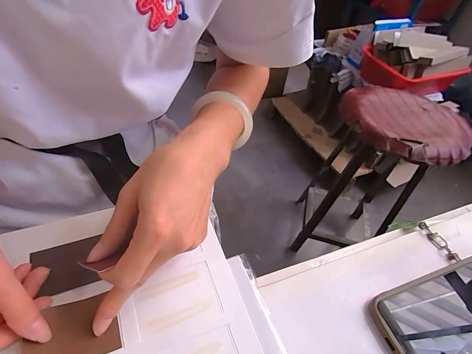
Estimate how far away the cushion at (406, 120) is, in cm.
81.0
